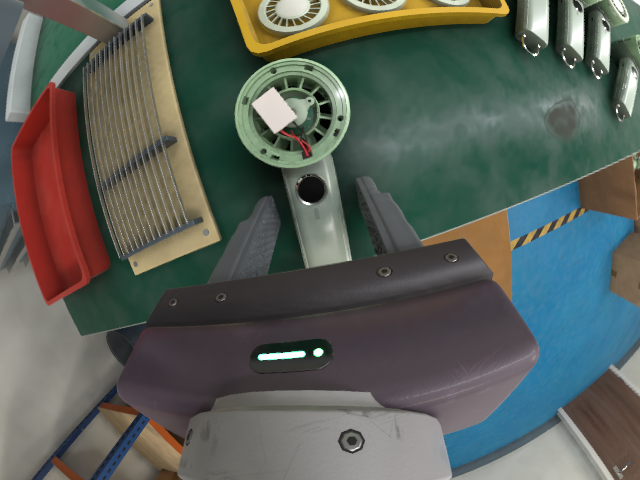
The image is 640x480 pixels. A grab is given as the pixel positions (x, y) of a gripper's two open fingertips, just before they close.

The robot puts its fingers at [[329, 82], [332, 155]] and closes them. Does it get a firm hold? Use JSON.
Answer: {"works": false, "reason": "finger_hits_object"}

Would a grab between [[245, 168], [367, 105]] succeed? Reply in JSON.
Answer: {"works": true}

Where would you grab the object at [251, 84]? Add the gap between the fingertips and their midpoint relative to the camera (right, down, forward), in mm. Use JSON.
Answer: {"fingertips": [[243, 157], [355, 91]], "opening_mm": 84, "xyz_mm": [-14, -74, 146]}

